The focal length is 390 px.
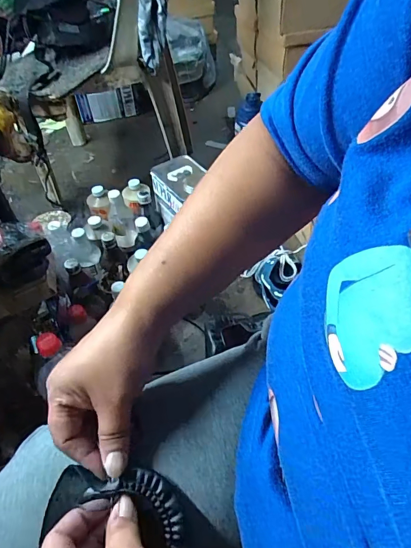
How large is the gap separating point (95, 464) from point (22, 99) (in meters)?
0.798

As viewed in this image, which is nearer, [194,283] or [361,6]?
[361,6]

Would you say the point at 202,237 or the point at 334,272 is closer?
the point at 334,272

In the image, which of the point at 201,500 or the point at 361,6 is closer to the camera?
the point at 361,6

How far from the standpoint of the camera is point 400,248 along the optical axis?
0.147m

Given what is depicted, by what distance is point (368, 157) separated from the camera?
0.171 meters

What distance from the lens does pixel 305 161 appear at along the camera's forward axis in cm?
27.2

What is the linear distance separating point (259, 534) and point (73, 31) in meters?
1.011

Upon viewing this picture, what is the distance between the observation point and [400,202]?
157 mm

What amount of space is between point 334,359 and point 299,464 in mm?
71

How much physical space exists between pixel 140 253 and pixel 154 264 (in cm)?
54.9

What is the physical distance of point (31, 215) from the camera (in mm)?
1168

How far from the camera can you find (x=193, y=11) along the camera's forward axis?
5.698 feet

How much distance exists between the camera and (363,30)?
0.653 feet

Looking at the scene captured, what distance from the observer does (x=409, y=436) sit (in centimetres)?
13.7

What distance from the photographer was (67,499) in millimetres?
281

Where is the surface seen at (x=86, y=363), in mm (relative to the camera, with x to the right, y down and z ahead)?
(-86, 64, 273)

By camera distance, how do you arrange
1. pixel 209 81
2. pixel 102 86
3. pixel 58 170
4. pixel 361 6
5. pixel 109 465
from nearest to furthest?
pixel 361 6 → pixel 109 465 → pixel 102 86 → pixel 58 170 → pixel 209 81

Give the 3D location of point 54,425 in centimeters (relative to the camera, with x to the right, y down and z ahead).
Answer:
(-10.8, 10.8, 27.3)

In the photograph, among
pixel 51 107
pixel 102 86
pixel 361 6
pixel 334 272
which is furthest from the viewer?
pixel 102 86

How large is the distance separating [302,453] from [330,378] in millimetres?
53

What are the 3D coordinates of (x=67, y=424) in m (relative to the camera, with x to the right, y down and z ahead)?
(-0.100, 0.108, 0.274)

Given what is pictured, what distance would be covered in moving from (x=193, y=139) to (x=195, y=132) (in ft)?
0.086
